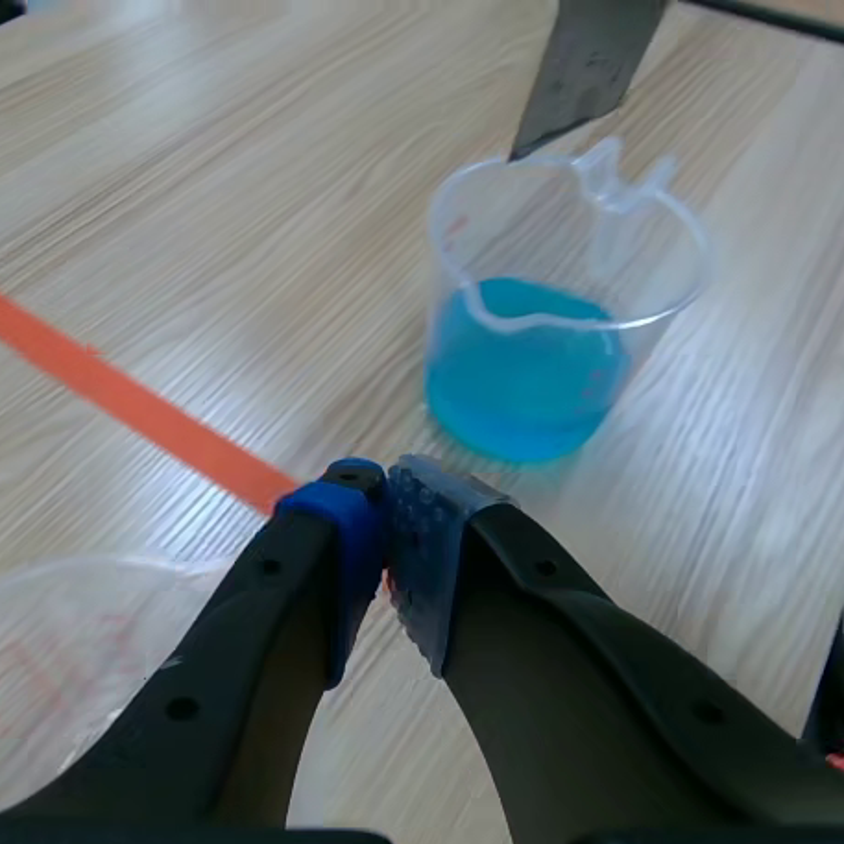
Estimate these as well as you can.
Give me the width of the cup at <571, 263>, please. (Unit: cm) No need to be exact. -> I'd say 8 centimetres.
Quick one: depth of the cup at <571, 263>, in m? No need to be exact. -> Depth: 0.30 metres.
